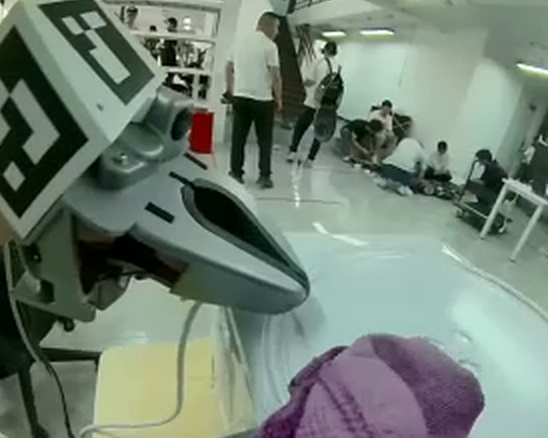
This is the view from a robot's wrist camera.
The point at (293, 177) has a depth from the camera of 3.832 m.
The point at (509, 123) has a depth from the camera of 4.746 m.
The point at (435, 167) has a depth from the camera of 4.374 m.
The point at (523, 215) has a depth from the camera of 4.397 m.
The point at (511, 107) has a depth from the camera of 4.594 m.
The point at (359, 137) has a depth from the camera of 5.218 m.
